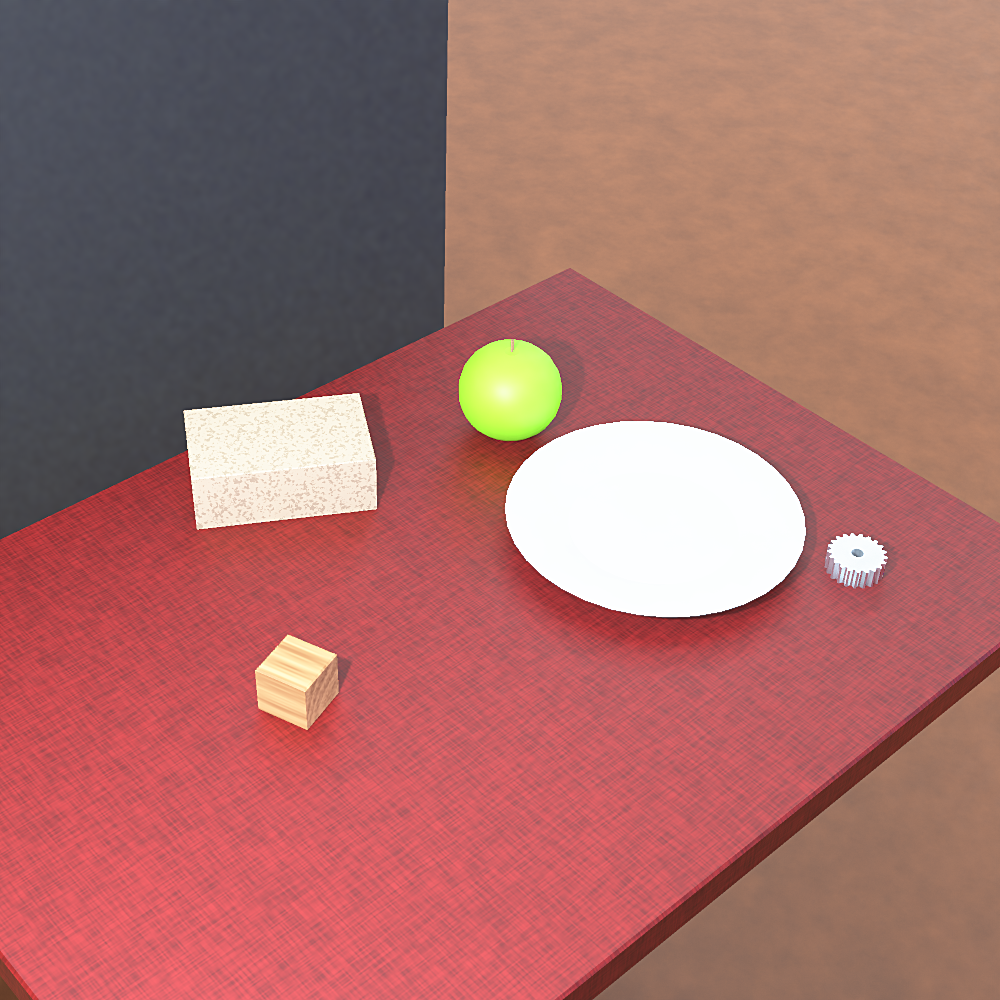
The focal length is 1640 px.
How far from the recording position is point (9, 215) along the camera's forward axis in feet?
4.071

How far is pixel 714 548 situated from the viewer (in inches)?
45.88

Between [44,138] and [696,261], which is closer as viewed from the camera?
[44,138]

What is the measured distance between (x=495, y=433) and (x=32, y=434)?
407 millimetres

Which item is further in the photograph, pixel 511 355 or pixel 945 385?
pixel 945 385

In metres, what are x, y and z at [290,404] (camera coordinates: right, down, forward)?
(-0.154, -0.070, 1.207)

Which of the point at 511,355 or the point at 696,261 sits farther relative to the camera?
the point at 696,261

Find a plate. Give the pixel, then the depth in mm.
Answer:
(655, 519), 1187 mm

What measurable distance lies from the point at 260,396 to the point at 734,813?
2.332 feet

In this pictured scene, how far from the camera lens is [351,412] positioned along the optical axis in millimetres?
1202

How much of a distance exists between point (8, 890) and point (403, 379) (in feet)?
1.767

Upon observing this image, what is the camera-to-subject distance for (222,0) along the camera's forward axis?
50.23 inches

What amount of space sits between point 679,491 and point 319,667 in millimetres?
331

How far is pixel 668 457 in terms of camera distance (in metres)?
1.235

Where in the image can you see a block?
(297, 681)

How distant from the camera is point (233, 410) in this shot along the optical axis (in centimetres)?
119.9

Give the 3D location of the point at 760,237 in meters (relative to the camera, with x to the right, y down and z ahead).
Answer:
(0.441, -0.444, 2.780)

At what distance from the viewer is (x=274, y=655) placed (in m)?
1.025

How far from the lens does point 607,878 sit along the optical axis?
3.112 ft
